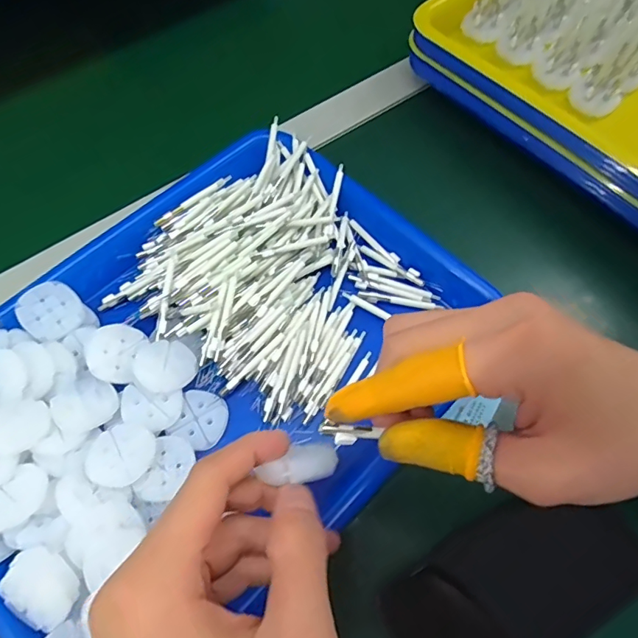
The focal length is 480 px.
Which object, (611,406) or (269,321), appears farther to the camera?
(269,321)

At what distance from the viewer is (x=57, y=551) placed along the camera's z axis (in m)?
0.239

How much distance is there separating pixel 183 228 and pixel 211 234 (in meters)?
0.023

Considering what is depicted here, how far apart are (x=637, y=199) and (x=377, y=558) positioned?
0.292 m

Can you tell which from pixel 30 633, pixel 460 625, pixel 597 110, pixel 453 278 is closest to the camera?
pixel 30 633

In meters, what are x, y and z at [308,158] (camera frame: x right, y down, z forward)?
(-0.008, -0.120, 0.359)

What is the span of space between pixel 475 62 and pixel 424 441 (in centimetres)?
30.4

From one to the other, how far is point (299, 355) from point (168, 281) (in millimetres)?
97

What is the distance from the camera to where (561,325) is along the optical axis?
16.7cm

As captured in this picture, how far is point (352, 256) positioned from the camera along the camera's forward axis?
0.342 m

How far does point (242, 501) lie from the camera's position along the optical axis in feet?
0.678

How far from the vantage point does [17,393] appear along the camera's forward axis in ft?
0.934

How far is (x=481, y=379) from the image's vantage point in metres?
0.169

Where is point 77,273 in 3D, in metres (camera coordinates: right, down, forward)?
(-0.159, -0.030, 0.319)

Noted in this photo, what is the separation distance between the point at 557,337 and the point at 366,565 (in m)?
0.184

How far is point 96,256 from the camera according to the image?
1.066ft

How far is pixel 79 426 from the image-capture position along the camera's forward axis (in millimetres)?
279

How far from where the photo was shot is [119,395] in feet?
0.953

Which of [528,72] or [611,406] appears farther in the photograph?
[528,72]

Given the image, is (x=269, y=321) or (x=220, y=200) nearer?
(x=269, y=321)

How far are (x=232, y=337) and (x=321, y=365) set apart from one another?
6.0cm

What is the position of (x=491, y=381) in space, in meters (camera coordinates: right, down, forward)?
(0.061, 0.022, 0.168)

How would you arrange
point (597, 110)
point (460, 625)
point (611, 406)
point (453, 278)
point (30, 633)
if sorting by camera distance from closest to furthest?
1. point (611, 406)
2. point (30, 633)
3. point (453, 278)
4. point (597, 110)
5. point (460, 625)
